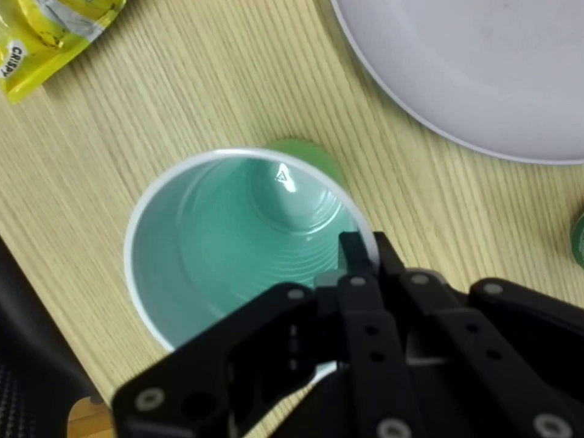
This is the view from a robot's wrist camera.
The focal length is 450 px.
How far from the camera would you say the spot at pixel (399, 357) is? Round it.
4 inches
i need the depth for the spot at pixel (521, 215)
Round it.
11 inches
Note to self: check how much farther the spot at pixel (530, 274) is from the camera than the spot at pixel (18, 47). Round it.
3 inches
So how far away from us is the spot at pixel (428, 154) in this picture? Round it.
10 inches
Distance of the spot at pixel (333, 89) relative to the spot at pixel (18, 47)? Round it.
6 inches
